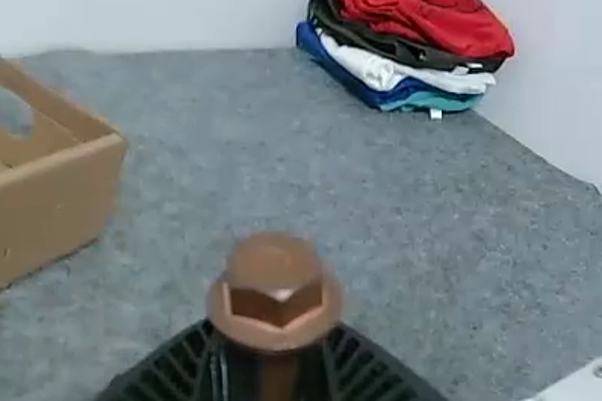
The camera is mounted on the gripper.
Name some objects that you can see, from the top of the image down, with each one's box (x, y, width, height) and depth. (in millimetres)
blue folded cloth: [296, 21, 185, 91], 669 mm
white folded cloth: [318, 29, 178, 66], 646 mm

